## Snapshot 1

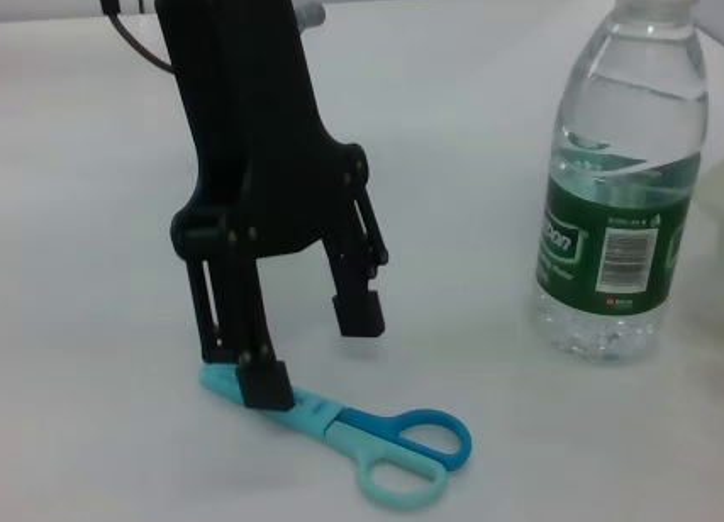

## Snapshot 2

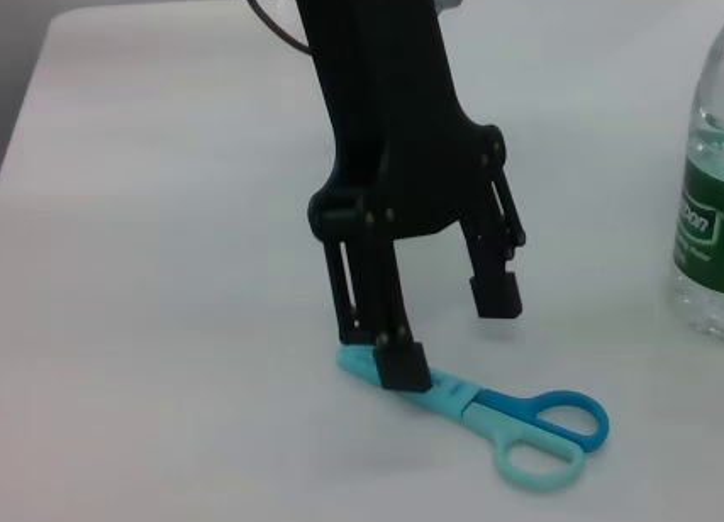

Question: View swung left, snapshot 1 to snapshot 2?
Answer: Yes.

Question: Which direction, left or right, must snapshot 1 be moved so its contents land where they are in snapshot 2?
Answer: Right.

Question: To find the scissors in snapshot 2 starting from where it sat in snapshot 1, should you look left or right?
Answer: Right.

